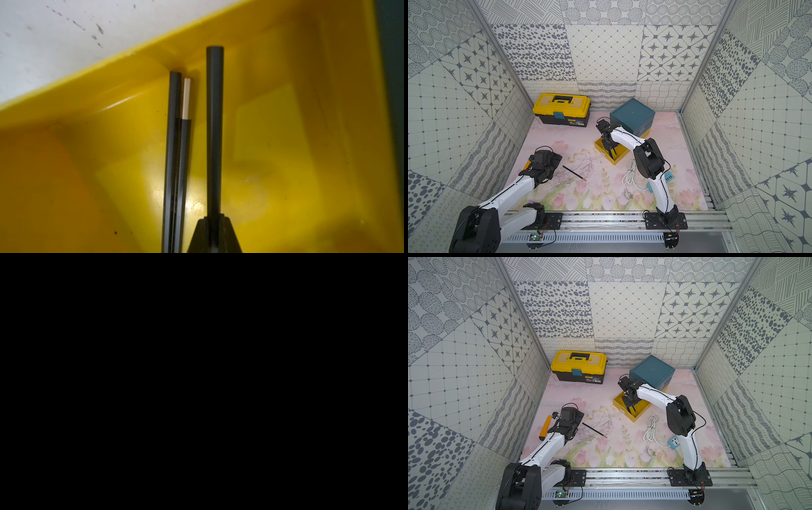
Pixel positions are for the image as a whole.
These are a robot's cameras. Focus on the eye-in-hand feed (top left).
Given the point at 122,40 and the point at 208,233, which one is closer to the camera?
the point at 208,233

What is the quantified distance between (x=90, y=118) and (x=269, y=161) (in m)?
0.131

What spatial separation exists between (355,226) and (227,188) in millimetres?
127

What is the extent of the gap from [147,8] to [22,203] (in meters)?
0.118

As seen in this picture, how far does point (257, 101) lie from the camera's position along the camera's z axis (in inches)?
4.75

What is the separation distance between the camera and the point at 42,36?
109 mm

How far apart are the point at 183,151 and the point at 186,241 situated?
74 mm

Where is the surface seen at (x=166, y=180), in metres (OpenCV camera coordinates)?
(-0.024, 0.035, 0.117)

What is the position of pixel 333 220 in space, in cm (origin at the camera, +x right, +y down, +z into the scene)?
(11.8, 7.8, 13.9)

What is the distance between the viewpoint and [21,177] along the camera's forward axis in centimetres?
8.4

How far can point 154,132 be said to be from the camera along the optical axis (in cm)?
11.9

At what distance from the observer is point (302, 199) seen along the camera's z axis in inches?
5.29

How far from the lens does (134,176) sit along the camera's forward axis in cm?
12.2

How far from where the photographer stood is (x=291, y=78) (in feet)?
0.394

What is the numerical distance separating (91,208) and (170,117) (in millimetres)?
78

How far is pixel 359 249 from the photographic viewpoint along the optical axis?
0.129m

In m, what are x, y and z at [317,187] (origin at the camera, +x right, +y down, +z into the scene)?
(0.099, 0.049, 0.134)

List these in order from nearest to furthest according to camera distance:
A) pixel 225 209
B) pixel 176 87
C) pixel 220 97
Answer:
pixel 220 97
pixel 176 87
pixel 225 209

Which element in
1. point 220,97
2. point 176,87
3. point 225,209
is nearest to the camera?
point 220,97

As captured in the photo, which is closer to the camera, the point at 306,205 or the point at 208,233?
the point at 208,233

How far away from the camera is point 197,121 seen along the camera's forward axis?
0.392ft
